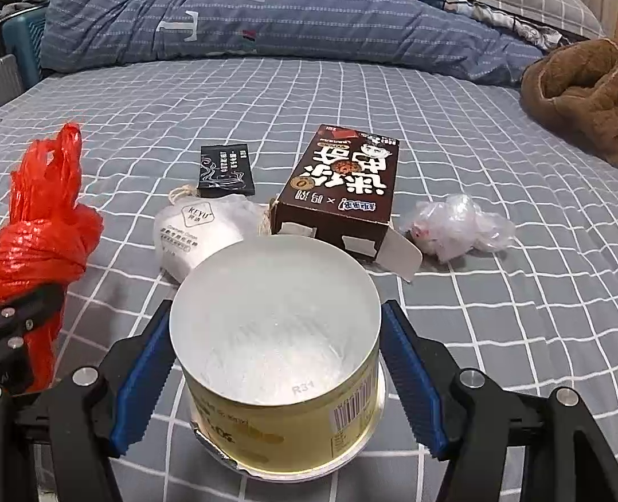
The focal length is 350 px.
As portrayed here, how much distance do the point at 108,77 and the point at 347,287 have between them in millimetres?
955

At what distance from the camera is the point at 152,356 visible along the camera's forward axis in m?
0.085

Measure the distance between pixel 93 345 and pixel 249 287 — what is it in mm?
180

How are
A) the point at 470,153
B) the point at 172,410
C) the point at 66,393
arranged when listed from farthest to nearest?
1. the point at 470,153
2. the point at 172,410
3. the point at 66,393

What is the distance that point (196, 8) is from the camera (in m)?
0.733

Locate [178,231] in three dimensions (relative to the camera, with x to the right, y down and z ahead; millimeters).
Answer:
(-103, -14, 266)

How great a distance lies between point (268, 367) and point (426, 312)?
19.2 cm

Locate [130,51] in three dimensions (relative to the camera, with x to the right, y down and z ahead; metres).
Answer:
(-0.502, -0.561, 0.792)

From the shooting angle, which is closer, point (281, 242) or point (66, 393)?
point (66, 393)

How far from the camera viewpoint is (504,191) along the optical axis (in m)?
0.383

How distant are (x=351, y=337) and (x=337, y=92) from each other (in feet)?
2.102

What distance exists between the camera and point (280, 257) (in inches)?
4.68

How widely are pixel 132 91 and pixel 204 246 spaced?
59.5cm

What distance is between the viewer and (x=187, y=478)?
16.6 centimetres

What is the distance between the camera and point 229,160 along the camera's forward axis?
0.406 meters

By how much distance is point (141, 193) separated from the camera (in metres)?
0.349

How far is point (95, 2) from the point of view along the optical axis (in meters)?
0.664

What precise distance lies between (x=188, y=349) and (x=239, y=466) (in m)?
0.062

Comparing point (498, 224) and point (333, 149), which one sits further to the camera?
point (333, 149)

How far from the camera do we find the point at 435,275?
11.22 inches

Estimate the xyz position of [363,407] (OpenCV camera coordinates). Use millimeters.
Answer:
(18, 52, 108)

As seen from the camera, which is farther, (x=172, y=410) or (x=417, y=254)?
(x=417, y=254)

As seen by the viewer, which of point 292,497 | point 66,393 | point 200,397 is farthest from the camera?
point 292,497
